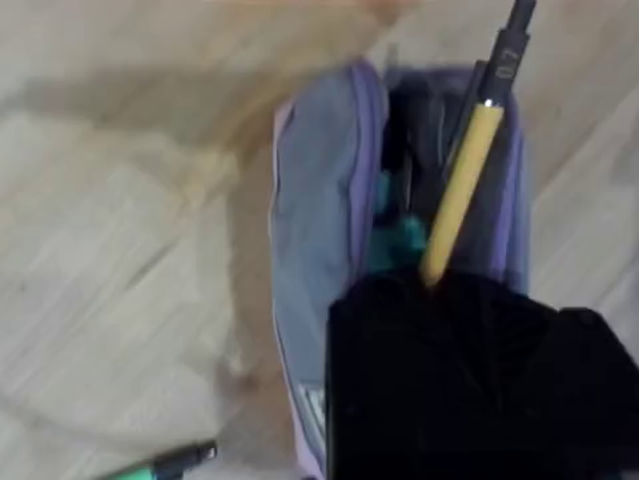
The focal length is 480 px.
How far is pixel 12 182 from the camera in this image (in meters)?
0.226

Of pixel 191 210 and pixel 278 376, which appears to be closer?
pixel 191 210

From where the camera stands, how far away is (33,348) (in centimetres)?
23.4

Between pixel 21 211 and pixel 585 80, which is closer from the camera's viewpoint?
pixel 21 211

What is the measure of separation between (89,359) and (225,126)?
0.445ft

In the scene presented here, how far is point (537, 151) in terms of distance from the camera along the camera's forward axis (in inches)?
11.82

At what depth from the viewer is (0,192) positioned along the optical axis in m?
0.225

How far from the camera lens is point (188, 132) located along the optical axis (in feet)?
0.804

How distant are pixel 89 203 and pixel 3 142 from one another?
0.150ft

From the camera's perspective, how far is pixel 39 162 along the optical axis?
8.99 inches

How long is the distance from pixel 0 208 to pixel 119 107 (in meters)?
0.072

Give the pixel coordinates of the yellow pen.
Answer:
(463, 174)

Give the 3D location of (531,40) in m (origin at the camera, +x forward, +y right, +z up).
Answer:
(0.294, 0.128, 0.120)

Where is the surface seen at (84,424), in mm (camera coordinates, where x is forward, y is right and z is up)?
(243, -119, -93)

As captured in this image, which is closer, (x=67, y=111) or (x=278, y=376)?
(x=67, y=111)

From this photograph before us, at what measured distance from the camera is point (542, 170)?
302 millimetres

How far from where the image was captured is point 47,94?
0.227 m

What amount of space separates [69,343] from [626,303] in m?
0.343
